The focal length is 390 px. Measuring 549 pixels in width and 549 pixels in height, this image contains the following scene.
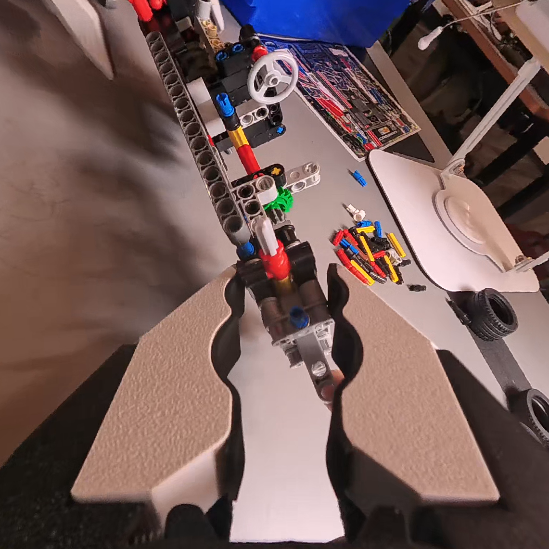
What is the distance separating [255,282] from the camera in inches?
4.98

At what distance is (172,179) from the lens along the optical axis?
0.242 m

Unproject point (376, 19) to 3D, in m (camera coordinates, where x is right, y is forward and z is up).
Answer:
(0.135, 0.523, 0.328)

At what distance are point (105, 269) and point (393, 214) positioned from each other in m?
0.263

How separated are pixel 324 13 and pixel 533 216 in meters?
1.802

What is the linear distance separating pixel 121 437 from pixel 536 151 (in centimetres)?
351.5

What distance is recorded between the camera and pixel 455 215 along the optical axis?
401mm

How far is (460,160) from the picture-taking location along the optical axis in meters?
0.441

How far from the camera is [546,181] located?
160.5cm

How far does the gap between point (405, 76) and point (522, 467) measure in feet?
10.128

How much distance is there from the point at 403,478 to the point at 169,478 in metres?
0.039

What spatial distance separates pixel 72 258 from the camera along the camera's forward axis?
7.18 inches

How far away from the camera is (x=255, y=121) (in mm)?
188

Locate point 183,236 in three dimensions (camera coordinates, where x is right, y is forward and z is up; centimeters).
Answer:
(-5.0, 22.1, 2.1)

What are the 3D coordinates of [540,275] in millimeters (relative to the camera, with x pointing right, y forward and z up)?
(1312, 1855, -7)

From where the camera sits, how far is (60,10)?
208mm

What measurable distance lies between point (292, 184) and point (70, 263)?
0.106m

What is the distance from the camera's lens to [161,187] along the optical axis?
234 mm
